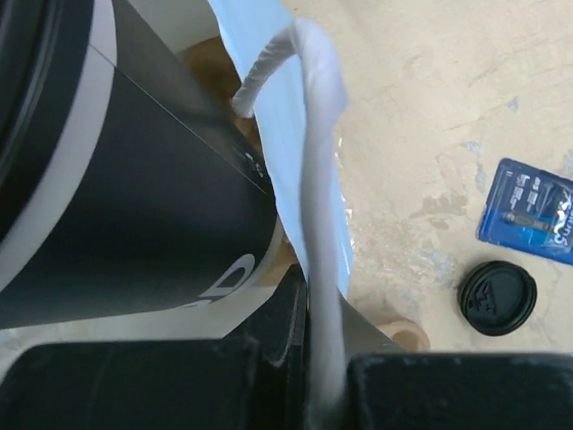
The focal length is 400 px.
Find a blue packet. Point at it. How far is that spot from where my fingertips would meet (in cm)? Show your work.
Where the fingertips would meet: pixel (310, 272), depth ≈ 14.9 cm
Blue packet: pixel (541, 213), depth ≈ 49.8 cm
Forward = object depth - fingertip depth = 49.8 - 14.9 = 34.9 cm
Right of the fingertips ≈ 28.6 cm
Down from the fingertips ≈ -3.1 cm
Straight-line distance = sqrt(forward^2 + right^2 + down^2) = sqrt(34.9^2 + 28.6^2 + (-3.1)^2) = 45.2 cm
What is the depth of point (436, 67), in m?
0.444
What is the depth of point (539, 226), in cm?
50.0
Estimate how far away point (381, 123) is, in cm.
44.3
